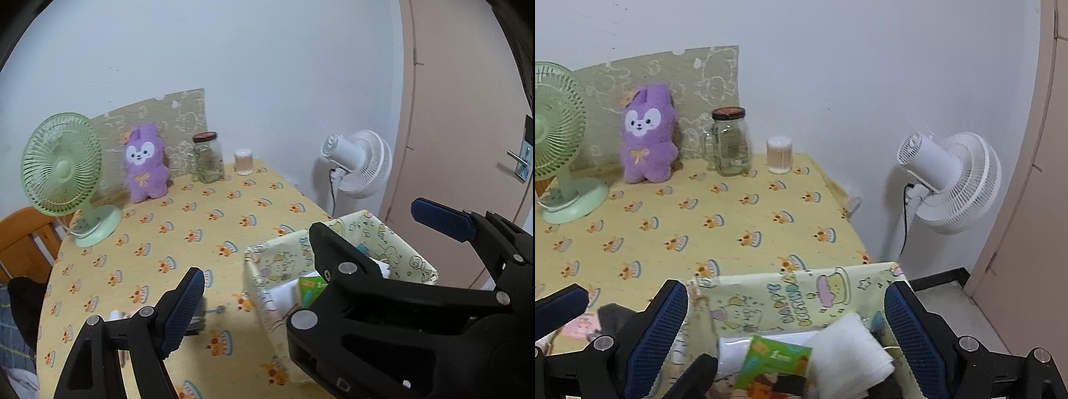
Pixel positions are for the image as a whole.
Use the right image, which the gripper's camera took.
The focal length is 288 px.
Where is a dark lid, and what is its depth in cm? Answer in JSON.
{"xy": [728, 114], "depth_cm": 54.8}
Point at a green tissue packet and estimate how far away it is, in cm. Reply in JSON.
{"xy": [776, 361], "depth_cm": 20.7}
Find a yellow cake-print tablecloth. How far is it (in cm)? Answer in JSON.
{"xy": [694, 233], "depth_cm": 44.3}
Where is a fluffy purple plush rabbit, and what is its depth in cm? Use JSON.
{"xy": [647, 142], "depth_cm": 54.9}
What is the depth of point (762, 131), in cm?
69.5
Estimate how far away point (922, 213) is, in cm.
69.5
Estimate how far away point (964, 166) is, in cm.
61.1
